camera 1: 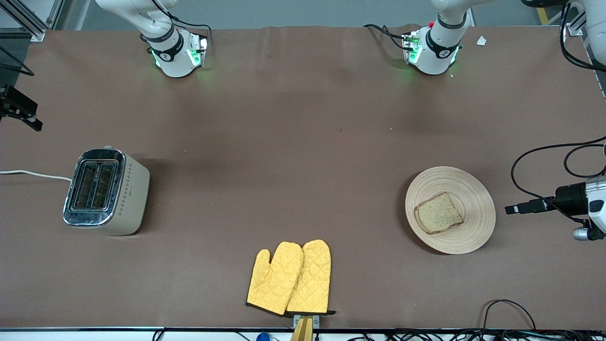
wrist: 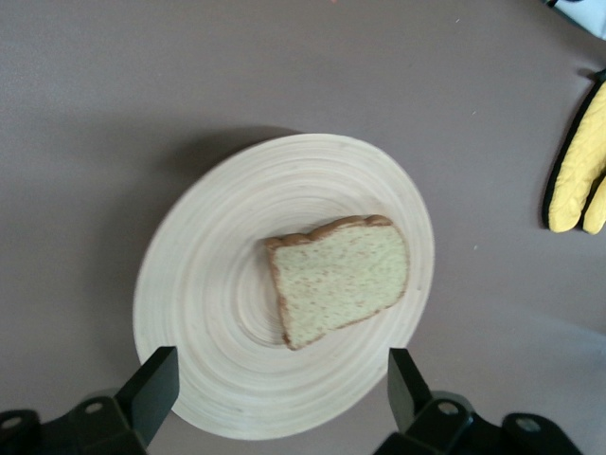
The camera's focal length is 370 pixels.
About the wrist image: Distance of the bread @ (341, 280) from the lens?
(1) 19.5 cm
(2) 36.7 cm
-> 2
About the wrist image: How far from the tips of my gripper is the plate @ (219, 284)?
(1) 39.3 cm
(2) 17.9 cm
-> 2
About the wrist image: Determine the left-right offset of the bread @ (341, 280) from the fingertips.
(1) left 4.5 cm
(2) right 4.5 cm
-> 2
